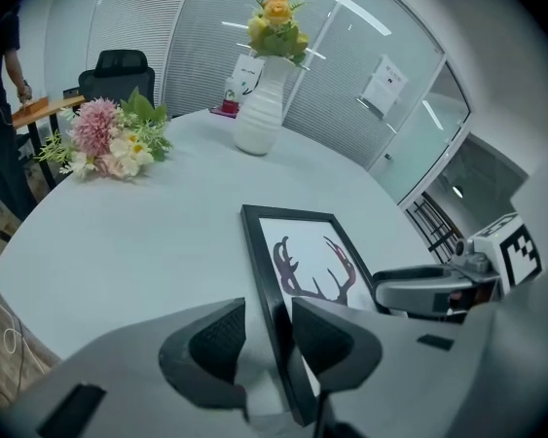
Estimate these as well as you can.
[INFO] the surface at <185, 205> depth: 0.148 m
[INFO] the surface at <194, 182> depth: 0.179 m
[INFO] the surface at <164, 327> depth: 0.052 m
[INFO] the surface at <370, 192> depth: 0.504 m
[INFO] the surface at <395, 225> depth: 0.391 m
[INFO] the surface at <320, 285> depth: 0.138 m
